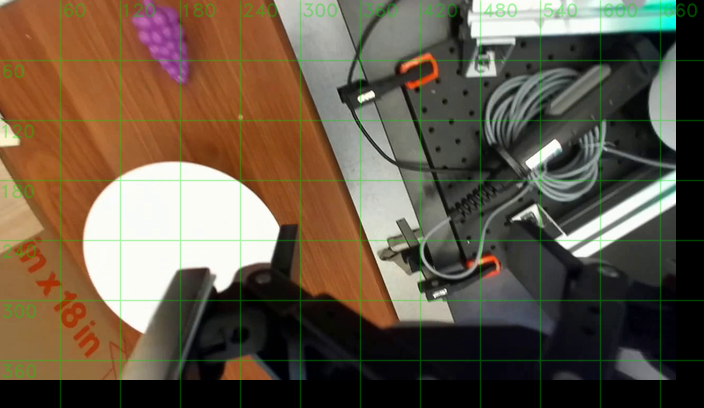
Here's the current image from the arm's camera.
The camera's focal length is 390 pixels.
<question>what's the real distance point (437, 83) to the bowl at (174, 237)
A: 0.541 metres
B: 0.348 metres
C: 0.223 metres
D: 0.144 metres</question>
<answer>B</answer>
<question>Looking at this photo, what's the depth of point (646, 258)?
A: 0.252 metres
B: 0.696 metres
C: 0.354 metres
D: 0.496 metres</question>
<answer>D</answer>
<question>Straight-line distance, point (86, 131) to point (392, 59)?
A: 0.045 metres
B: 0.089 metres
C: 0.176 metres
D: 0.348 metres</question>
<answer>D</answer>
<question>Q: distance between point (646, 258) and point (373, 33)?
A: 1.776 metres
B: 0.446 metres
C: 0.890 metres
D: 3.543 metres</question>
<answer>B</answer>
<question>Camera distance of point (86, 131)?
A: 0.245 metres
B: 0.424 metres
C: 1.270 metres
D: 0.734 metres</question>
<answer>B</answer>
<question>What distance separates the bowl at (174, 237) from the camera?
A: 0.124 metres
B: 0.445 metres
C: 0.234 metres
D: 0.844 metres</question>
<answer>B</answer>
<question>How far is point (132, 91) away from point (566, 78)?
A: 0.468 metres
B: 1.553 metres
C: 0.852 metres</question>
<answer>A</answer>
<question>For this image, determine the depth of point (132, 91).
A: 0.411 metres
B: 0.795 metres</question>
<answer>A</answer>
